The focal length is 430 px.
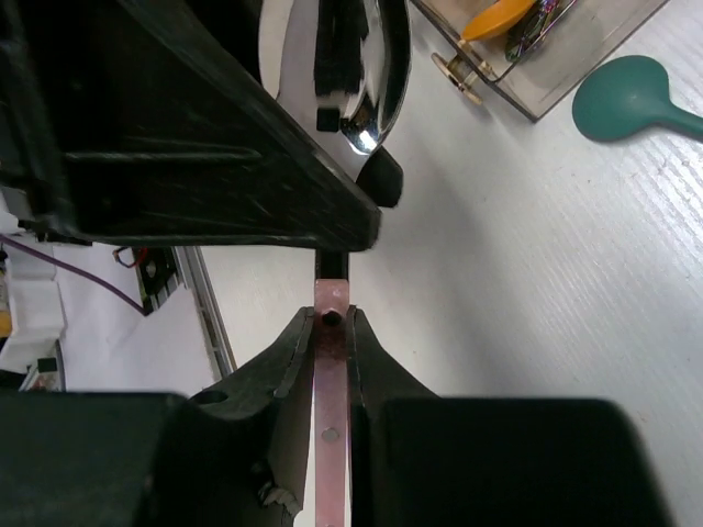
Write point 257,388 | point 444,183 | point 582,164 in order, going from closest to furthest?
point 257,388 → point 582,164 → point 444,183

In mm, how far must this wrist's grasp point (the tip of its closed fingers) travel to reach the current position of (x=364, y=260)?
181

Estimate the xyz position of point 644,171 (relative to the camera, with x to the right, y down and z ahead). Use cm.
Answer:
(14.4, -4.9, 21.0)

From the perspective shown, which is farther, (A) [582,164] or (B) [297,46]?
(A) [582,164]

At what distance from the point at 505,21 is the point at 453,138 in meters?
0.072

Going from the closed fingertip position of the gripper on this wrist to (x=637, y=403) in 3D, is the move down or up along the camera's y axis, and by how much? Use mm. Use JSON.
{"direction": "down", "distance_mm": 49}

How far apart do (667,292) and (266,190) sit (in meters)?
0.197

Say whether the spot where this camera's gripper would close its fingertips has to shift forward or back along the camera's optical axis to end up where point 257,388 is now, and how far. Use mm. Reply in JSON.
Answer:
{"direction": "back", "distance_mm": 71}

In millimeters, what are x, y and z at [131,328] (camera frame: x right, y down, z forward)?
(-311, 83, 602)

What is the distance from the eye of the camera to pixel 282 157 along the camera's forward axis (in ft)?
0.347

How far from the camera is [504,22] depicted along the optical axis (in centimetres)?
23.6

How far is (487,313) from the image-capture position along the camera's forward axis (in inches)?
10.28

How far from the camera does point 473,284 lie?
26.7 centimetres

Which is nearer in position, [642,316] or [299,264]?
[642,316]

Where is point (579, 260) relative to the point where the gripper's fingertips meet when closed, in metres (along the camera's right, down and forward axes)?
(0.128, -0.022, 0.079)

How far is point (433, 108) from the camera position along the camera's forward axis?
0.292 metres

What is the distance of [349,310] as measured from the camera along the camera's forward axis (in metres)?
0.136

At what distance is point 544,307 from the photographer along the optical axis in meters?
0.239

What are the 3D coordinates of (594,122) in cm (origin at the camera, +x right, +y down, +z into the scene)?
(12.5, -7.6, 21.9)

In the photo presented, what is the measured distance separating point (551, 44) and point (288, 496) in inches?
10.57

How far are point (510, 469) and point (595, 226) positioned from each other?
9.01 inches

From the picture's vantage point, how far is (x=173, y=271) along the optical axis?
0.524 meters

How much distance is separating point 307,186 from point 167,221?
0.043 meters

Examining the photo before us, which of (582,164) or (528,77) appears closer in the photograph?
(582,164)

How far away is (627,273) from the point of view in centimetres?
21.3

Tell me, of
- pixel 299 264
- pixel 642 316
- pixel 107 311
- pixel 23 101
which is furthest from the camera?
pixel 107 311
